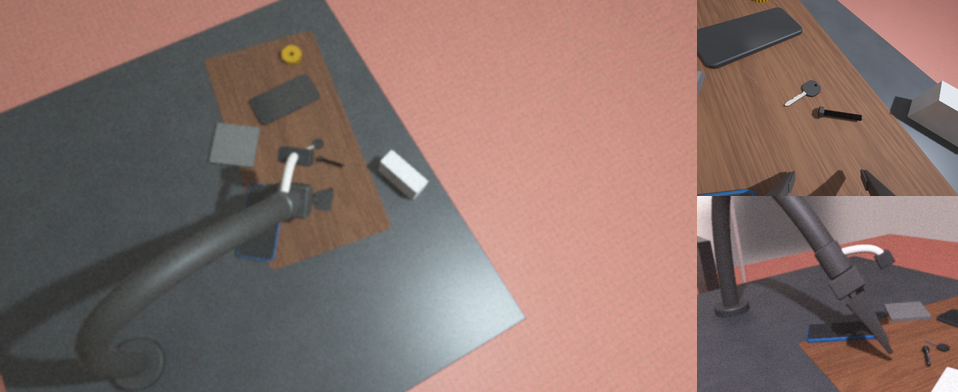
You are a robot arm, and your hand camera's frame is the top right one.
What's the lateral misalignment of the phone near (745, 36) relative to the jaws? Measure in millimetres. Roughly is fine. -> 116 mm left
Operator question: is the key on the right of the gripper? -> No
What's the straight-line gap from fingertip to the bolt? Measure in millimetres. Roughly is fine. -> 65 mm
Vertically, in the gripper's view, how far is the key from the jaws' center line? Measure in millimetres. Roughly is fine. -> 78 mm up
